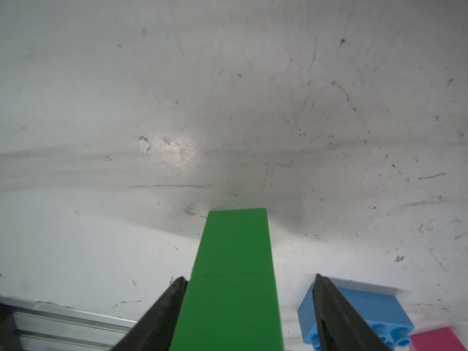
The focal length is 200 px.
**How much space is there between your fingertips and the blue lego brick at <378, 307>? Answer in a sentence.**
The straight-line distance between the gripper tips and the blue lego brick at <378, 307> is 9 centimeters.

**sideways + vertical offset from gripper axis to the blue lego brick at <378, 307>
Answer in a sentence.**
The gripper should go 8 centimeters to the right and 4 centimeters down.

